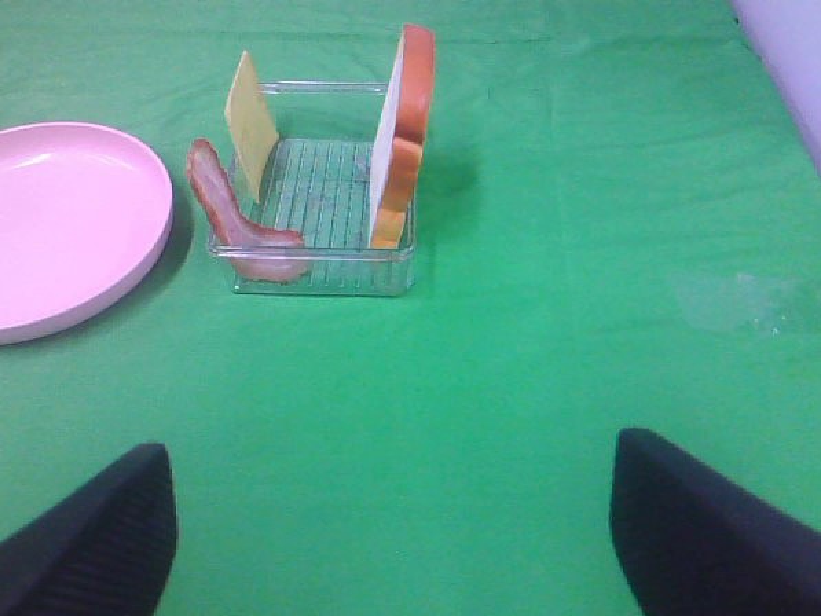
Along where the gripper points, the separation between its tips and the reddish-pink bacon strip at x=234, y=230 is 13.2 in.
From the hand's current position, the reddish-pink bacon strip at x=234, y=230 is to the left.
